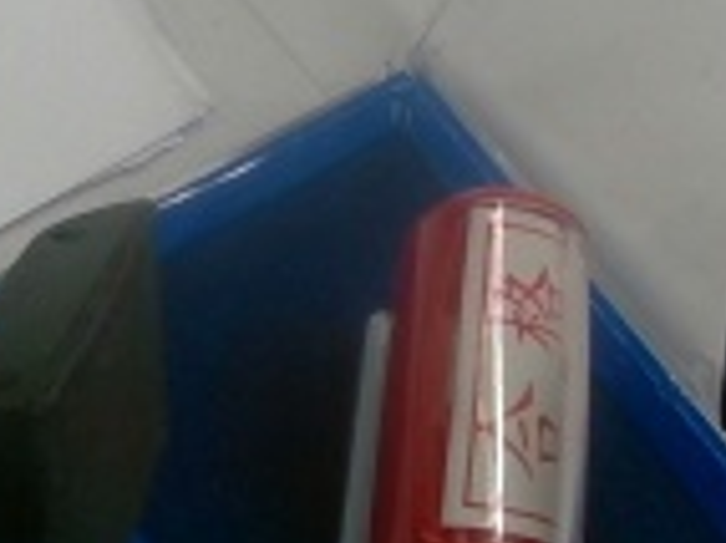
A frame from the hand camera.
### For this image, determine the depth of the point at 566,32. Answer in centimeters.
About 20.9cm.

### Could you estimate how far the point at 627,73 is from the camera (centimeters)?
About 20.6cm.

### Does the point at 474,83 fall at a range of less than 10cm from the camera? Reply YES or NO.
NO.

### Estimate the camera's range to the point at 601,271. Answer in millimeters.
About 188mm.

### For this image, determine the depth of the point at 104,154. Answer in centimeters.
About 18.7cm.

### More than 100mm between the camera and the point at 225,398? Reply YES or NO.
YES.

